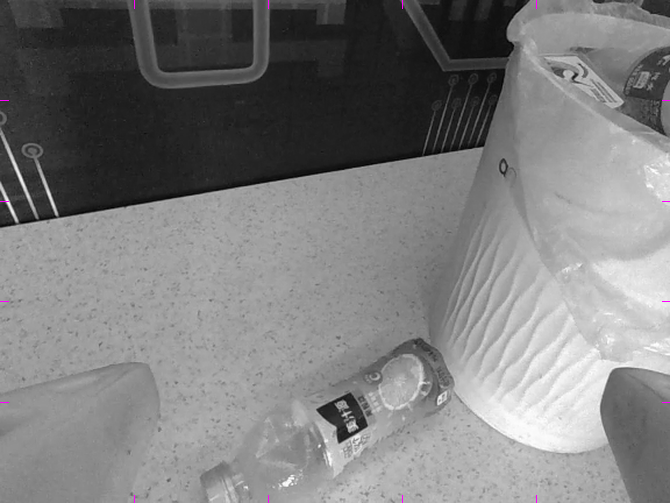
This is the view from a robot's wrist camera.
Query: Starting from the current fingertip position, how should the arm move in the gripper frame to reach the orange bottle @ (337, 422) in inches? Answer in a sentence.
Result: The hand-frame displacement from the fingertips to the orange bottle @ (337, 422) is 1.2 inches left, 8.1 inches down and 6.3 inches forward.
